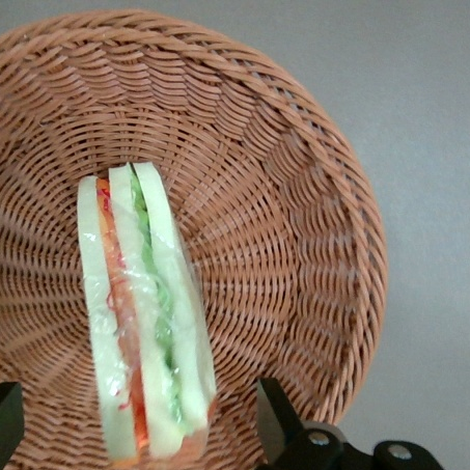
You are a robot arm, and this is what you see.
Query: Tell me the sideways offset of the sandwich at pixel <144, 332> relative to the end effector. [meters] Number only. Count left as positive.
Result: +0.009
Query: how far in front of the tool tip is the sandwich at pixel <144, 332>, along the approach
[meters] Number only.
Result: 0.013
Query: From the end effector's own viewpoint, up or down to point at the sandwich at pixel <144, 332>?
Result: up
